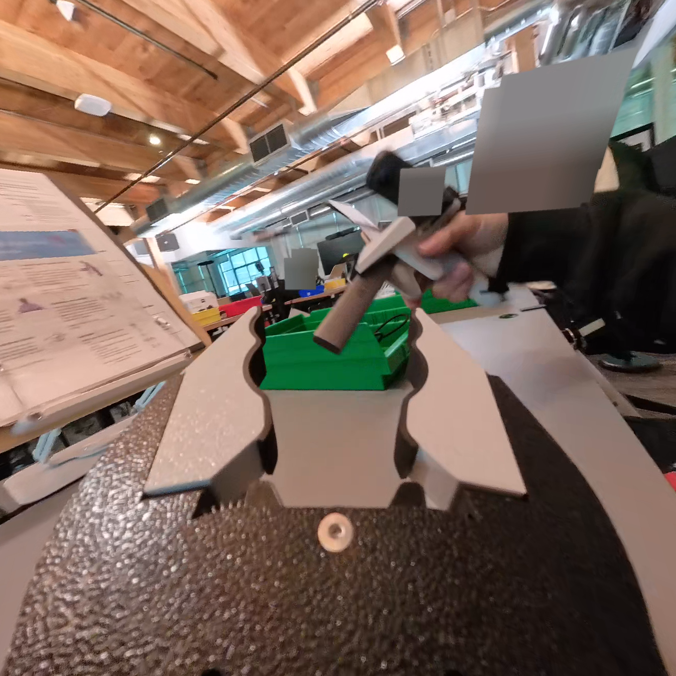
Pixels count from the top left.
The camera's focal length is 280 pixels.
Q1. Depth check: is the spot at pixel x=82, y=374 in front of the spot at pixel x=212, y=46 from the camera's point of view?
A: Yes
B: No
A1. A

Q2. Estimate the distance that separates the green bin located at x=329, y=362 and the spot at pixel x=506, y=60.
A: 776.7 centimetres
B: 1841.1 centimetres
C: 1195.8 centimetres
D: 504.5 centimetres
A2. D

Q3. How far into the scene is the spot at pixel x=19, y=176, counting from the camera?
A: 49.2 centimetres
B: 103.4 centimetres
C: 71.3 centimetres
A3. A

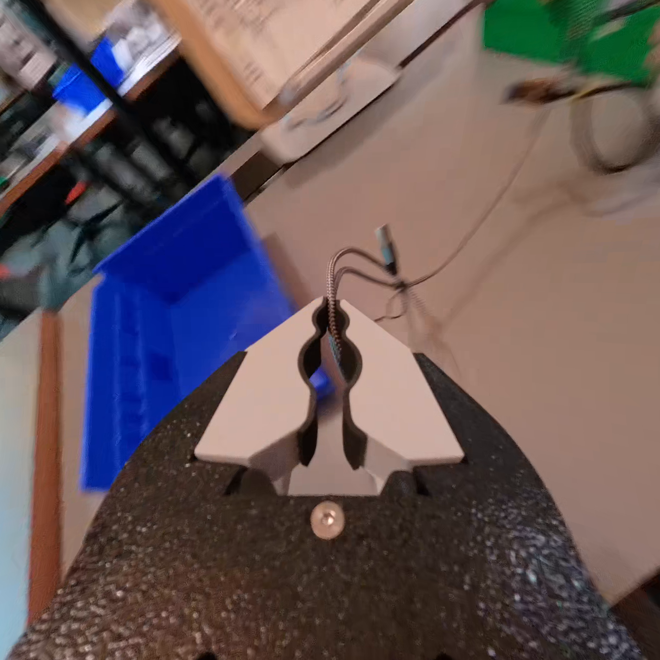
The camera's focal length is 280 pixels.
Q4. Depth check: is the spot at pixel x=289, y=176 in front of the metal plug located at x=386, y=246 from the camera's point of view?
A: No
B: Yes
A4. A

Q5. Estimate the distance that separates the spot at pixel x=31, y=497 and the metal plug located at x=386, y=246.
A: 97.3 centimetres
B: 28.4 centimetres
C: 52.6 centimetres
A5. C

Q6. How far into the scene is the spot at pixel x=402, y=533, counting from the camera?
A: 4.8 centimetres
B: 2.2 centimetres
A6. A

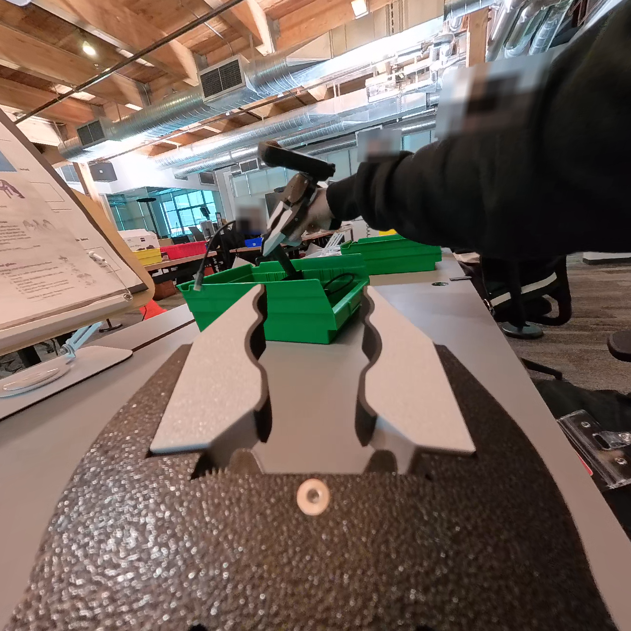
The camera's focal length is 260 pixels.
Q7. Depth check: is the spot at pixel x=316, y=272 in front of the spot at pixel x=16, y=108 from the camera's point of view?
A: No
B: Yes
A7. B

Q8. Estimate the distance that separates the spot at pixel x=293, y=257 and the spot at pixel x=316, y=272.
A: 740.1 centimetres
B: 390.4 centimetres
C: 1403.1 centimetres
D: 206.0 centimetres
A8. B

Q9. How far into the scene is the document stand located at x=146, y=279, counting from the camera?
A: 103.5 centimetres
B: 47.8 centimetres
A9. B

